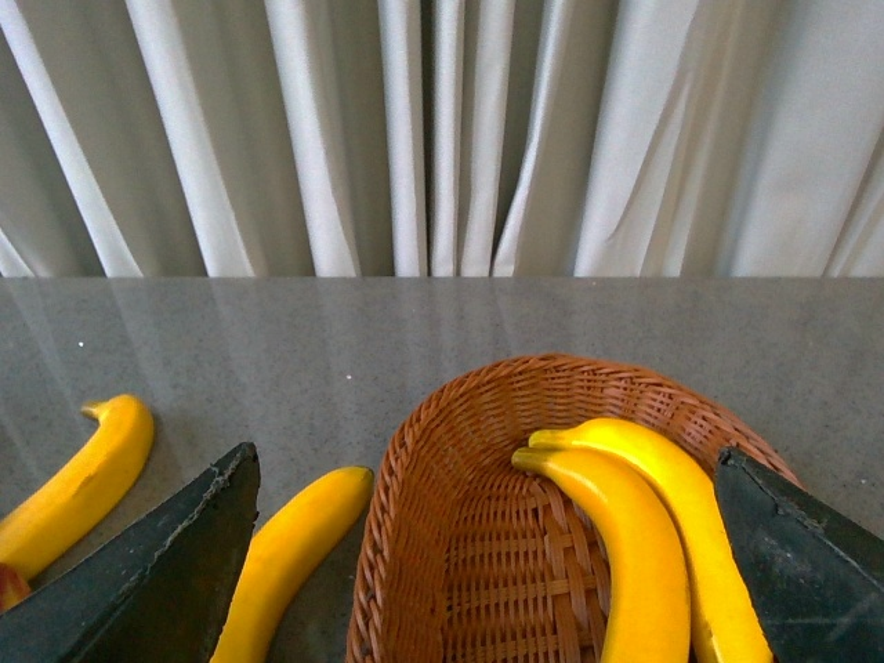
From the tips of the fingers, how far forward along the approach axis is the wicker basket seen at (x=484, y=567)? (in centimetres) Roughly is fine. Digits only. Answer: 14
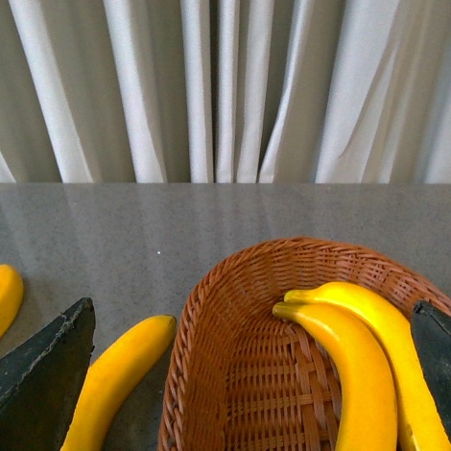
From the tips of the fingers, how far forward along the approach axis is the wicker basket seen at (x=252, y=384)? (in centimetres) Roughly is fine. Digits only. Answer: 14
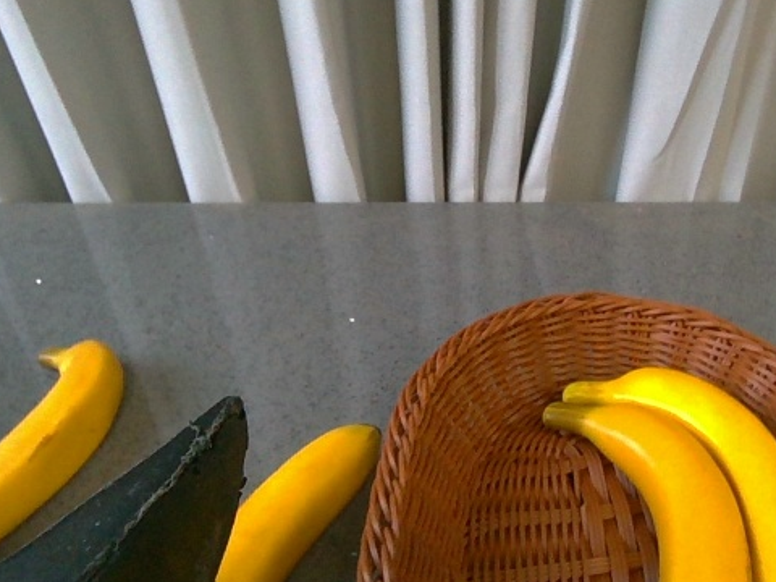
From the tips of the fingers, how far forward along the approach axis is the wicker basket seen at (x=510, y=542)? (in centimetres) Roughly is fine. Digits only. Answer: 14
